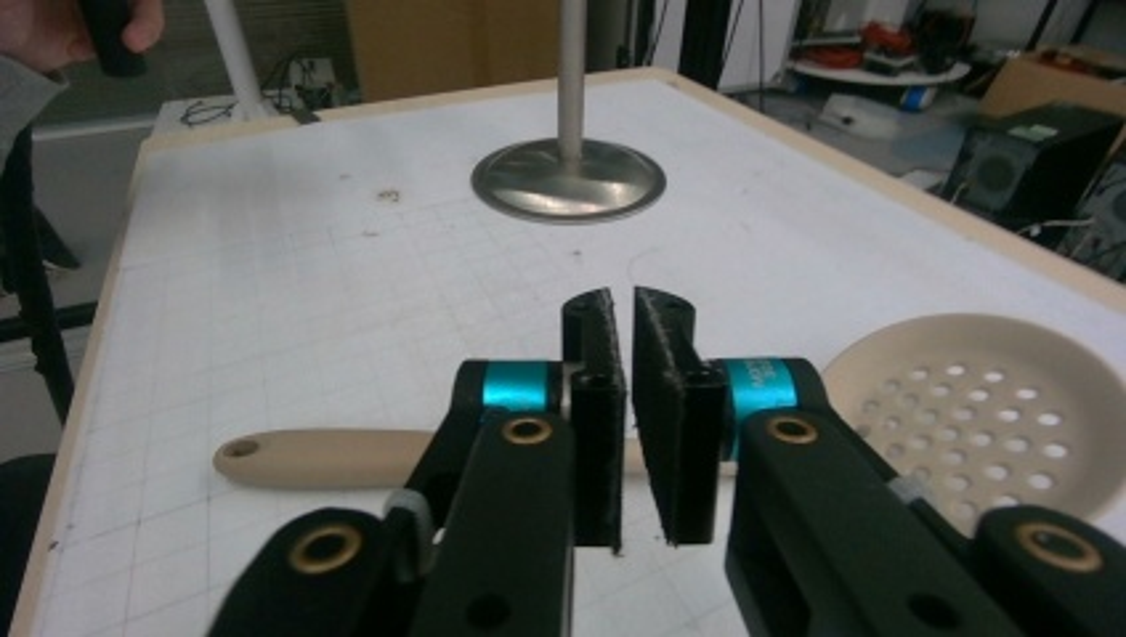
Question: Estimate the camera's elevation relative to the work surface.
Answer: around 19.1 cm

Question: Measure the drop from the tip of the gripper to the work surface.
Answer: around 11.7 cm

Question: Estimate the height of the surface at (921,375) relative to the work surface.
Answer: around 2.6 cm

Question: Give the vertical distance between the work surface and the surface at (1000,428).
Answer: around 3.4 cm

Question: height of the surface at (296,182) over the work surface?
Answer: around 0.0 cm

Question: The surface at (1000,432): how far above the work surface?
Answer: around 3.4 cm

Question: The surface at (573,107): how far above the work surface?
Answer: around 5.6 cm

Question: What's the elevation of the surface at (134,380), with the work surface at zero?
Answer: around 0.0 cm

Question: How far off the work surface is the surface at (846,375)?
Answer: around 2.1 cm

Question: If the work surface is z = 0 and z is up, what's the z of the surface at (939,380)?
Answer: around 3.1 cm

